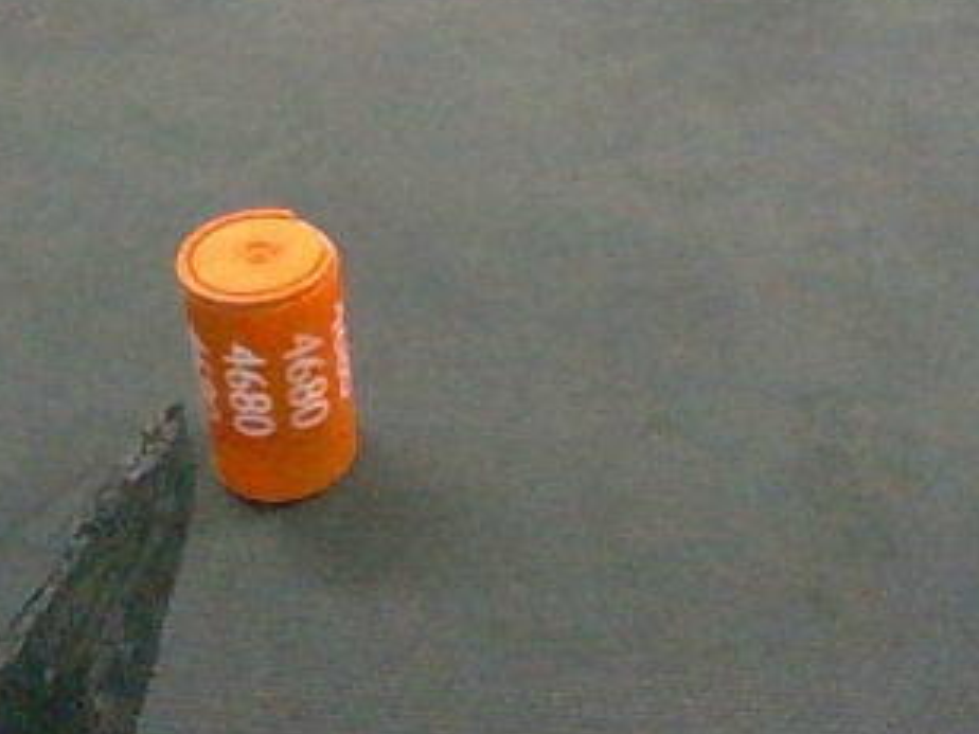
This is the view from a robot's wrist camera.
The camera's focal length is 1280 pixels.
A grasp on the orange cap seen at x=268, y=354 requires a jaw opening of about 1.7 in.
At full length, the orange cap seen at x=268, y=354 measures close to 3.6 in.
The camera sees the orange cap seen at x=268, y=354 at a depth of 14.2 in.
